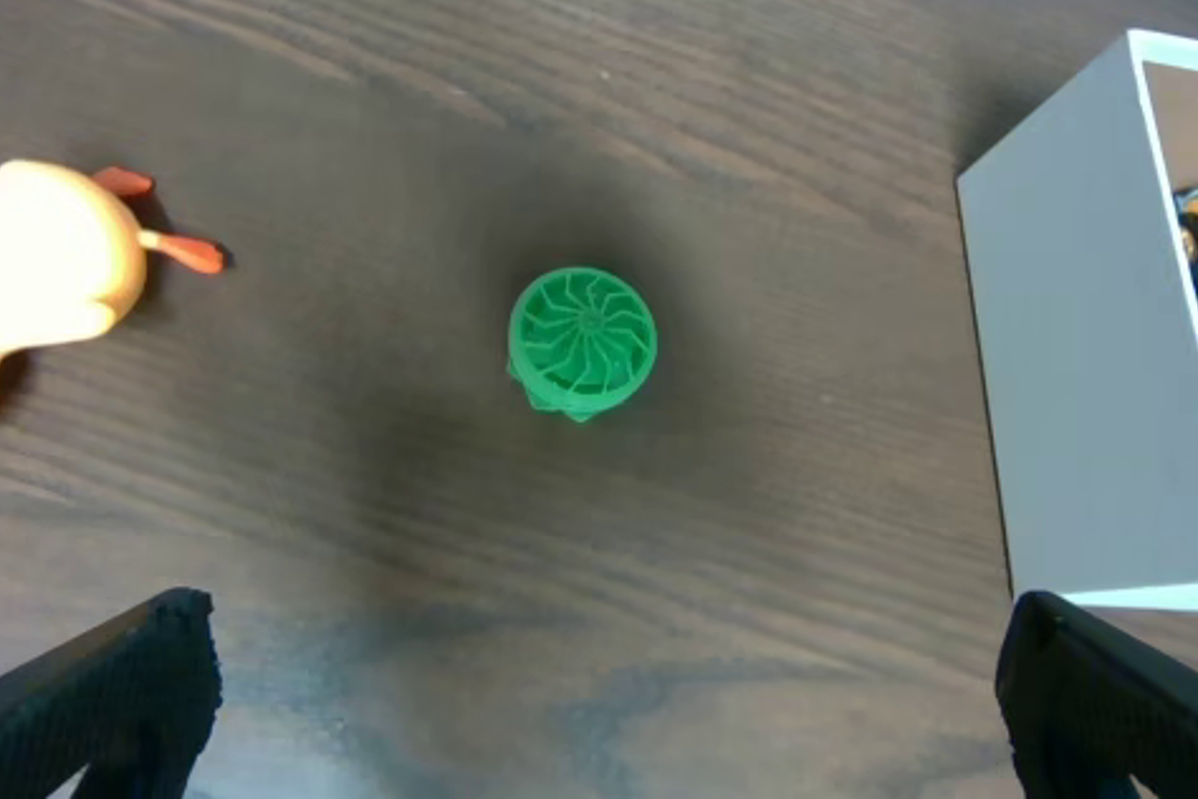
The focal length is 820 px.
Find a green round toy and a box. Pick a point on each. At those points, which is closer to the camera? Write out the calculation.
Green round toy: pixel (582, 332), depth ~ 28.2 cm
Box: pixel (1194, 499), depth ~ 23.2 cm
Compare the depths: 23.2 < 28.2
Answer: box
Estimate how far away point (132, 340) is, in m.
0.276
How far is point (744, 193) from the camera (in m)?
0.347
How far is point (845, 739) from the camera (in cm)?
28.1
